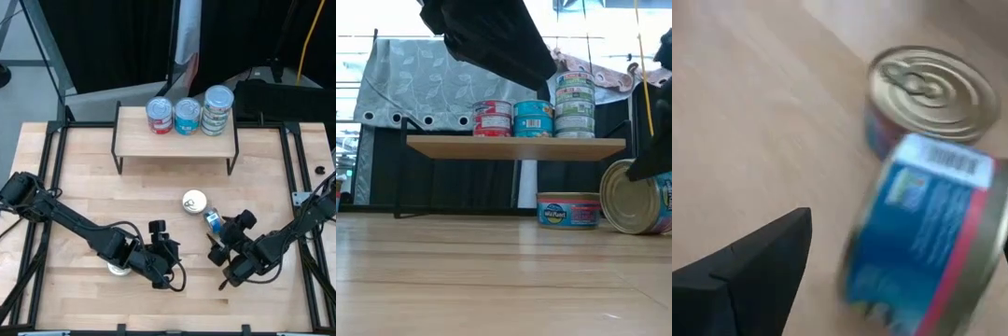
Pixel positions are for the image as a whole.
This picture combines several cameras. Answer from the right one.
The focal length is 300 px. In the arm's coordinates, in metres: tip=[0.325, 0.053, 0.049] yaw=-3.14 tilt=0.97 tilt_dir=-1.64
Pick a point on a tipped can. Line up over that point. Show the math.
Tipped can: at (932, 233)
Spot straight below the gripper: (910, 221)
Offset right in the picture ~ 0.004 m
Offset up in the picture ~ -0.010 m
Picture right, in the arm's axes = (cos(yaw), sin(yaw)) = (cos(-3.14), sin(-3.14)) = (-1.000, -0.002)
Picture up, in the arm's axes = (-sin(yaw), cos(yaw)) = (0.002, -1.000)
Move = offset right * picture right + offset up * picture up = 0.004 * (-1.000, -0.002) + (-0.010) * (0.002, -1.000) = (-0.004, 0.010) m
Target = tip + move = (0.325, 0.053) + (-0.004, 0.010) = (0.321, 0.063) m
Distance to move = sqrt((-0.004)**2 + 0.010**2) = 0.011 m
Lined up to begin with (within 0.02 m)? 0.011 < 0.02, so yes
